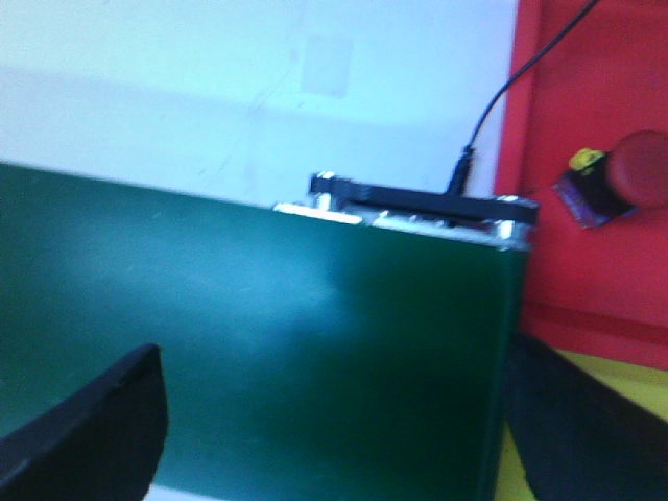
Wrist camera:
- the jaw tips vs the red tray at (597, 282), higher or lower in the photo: lower
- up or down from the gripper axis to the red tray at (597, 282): down
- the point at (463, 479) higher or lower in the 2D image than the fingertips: lower
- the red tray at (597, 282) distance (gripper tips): 25.1 centimetres
